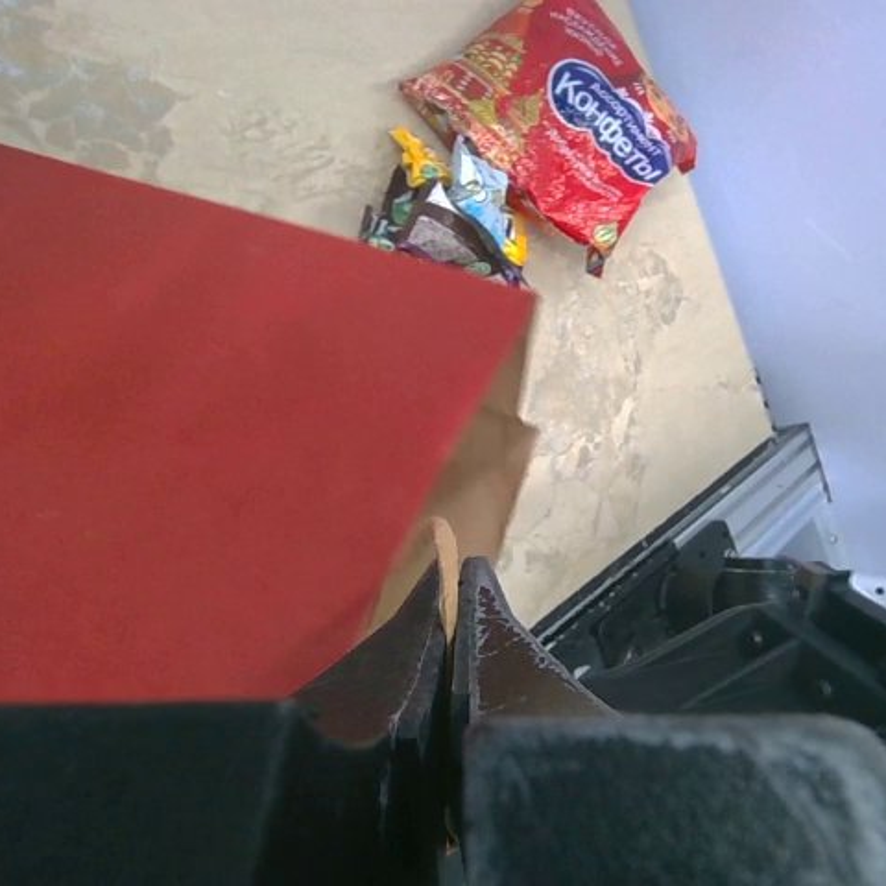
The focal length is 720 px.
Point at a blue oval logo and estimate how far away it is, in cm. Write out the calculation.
Position in the image: (584, 96)
Edge pixels: (552, 70), (669, 172)
Apparent span = √((669 − 552)² + (172 − 70)²) = 155 px
True span ≈ 12.0 cm
Depth = focal length × true span ÷ apparent span = 720 × 12.0 ÷ 155 = 55.7 cm
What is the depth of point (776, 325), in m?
0.796
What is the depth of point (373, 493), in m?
0.193
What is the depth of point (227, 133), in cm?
45.6
